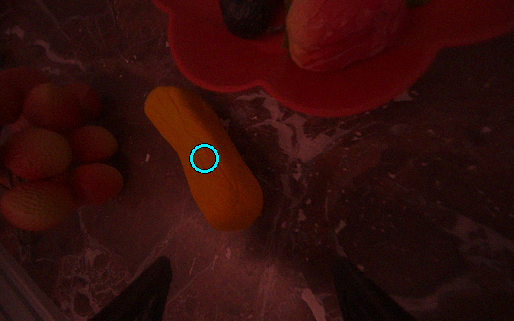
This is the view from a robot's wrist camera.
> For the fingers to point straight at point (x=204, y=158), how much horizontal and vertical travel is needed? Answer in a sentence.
Along its own axes, the gripper should go toward point (x=204, y=158) by 0.029 metres left and 0.035 metres up.
